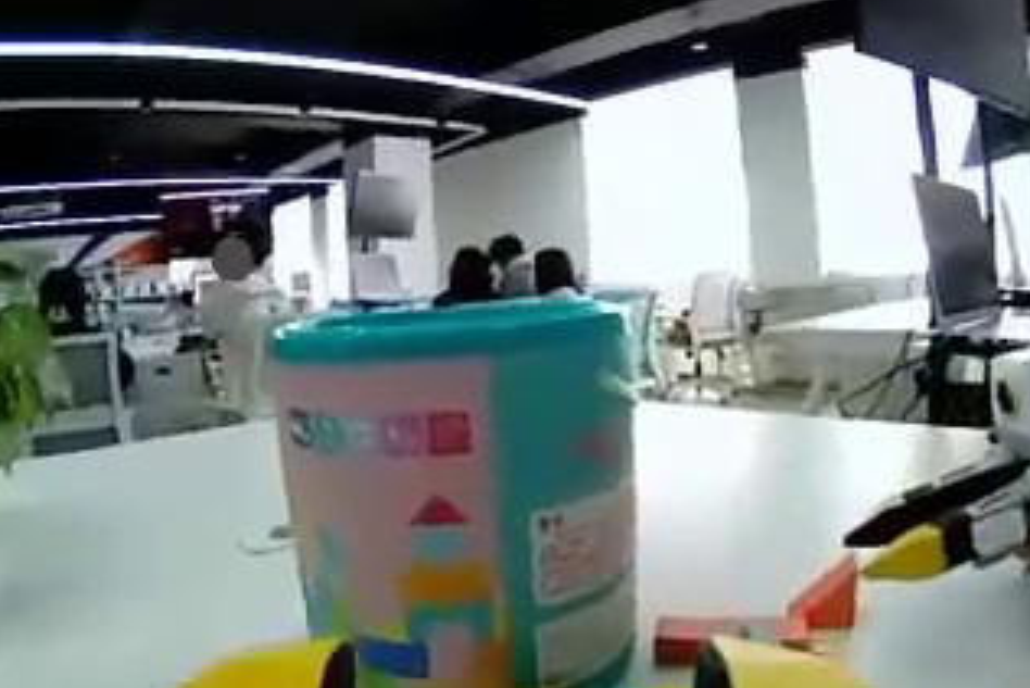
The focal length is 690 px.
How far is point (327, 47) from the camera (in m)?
4.604
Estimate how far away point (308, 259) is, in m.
6.132
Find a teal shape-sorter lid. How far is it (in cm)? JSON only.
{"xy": [510, 324], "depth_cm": 29.2}
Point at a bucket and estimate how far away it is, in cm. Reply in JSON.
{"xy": [451, 435], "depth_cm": 29.1}
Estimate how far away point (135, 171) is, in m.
6.037
